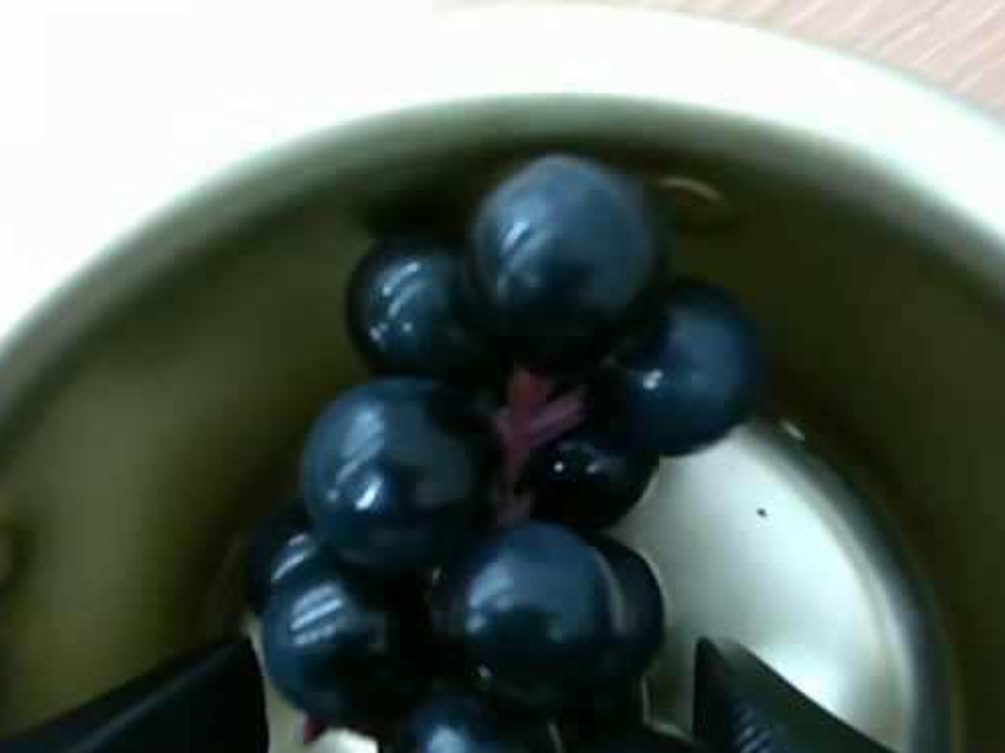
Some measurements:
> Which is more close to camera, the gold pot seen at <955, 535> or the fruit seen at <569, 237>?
The fruit
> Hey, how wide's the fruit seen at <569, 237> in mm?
About 21 mm
